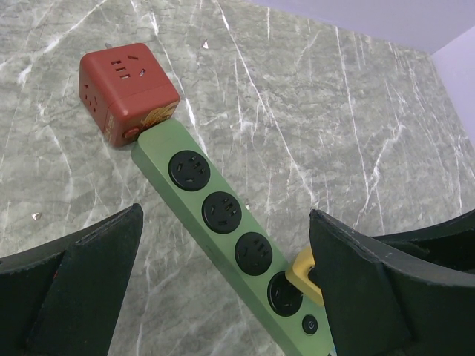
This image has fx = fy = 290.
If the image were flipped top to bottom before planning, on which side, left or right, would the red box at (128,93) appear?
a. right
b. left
b
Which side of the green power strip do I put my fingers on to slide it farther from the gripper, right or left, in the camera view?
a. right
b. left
a
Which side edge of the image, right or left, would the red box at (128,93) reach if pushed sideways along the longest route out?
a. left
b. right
b
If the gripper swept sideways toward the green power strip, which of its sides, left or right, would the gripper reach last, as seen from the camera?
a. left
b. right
a
